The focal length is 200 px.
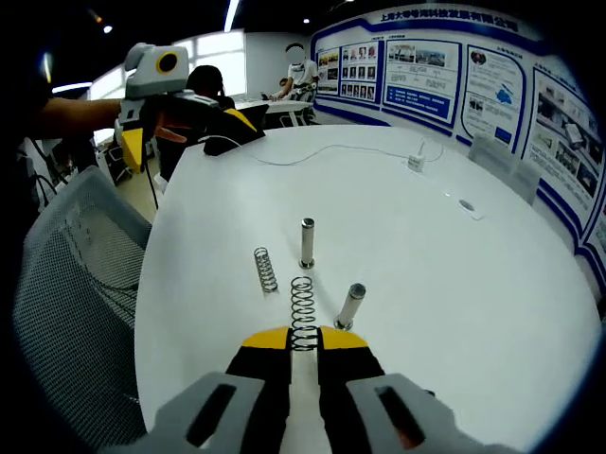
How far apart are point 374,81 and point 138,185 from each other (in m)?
3.92

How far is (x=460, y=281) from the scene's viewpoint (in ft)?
0.64

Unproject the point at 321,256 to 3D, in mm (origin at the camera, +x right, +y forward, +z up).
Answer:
(17, 227, -25)

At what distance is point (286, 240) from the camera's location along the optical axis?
0.25 m

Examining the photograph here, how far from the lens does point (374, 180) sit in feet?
1.25

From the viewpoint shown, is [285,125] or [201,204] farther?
[285,125]

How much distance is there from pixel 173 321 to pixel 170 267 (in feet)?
0.25

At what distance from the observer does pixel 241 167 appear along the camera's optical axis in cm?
42.3

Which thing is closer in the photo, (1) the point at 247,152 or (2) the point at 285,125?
(1) the point at 247,152

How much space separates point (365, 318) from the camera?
170 mm

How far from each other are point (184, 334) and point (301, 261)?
14.6 centimetres

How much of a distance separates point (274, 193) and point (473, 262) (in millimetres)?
341

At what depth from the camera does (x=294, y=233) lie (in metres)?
0.26

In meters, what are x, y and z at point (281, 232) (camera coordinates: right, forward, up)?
(-0.032, 0.259, 0.003)

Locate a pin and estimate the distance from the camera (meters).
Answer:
[349,305], 0.134 meters

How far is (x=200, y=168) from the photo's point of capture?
0.44 meters

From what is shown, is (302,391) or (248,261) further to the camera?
(248,261)

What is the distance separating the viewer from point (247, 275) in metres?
0.20
